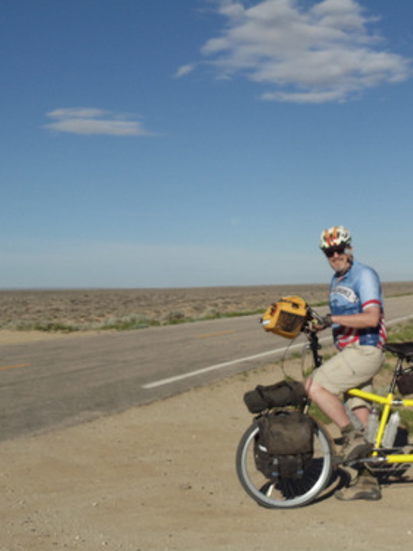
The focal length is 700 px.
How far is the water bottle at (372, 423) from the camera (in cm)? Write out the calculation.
Edges: (376, 407), (369, 442)
Real size ≈ 30.3 cm
Size in the image = √((376 − 369)² + (442 − 407)²) = 36 px
Distance from the camera = focal length × real size ÷ size in the image = 700 × 30.3 ÷ 36 = 589.2 cm
